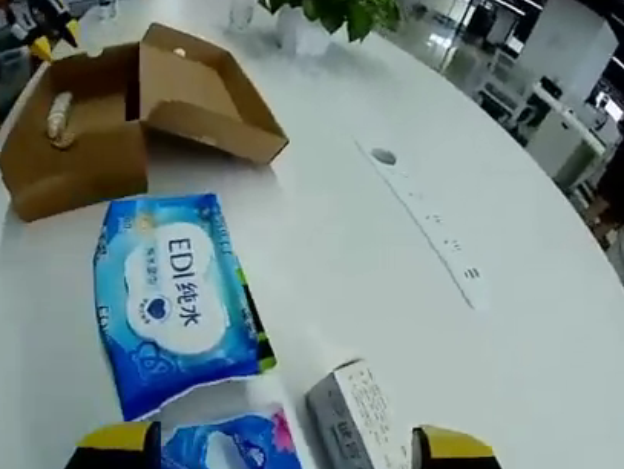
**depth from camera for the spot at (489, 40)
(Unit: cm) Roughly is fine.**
414

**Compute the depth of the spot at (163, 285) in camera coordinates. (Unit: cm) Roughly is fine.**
22

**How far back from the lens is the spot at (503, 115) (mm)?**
2601

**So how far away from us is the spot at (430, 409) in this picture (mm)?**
241

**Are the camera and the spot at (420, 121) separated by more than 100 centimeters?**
No

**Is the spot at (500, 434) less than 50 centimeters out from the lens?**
Yes

